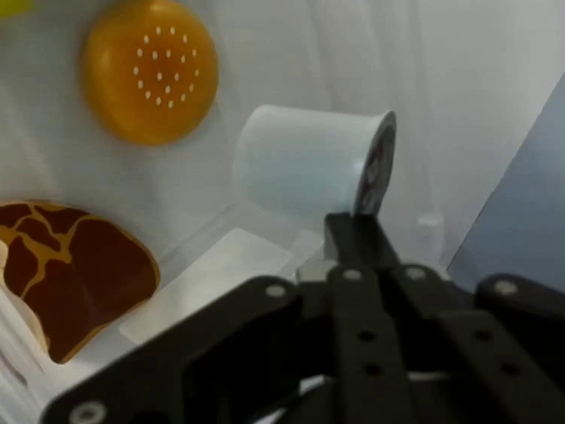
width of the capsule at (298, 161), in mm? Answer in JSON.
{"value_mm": 54}

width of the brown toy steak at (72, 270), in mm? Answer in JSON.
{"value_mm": 52}

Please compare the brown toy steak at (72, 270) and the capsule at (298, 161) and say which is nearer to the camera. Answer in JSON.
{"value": "capsule"}

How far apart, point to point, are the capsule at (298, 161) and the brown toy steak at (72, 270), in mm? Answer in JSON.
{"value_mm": 126}

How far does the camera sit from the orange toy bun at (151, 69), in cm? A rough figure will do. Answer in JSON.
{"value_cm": 25}

